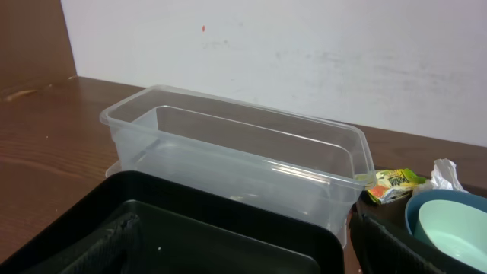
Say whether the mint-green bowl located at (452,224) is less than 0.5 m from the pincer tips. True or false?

true

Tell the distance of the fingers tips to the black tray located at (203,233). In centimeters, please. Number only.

20.9

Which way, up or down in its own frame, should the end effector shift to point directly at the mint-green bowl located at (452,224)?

down

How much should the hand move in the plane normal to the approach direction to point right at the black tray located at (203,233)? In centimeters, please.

4.7 to the left, 15.2 down

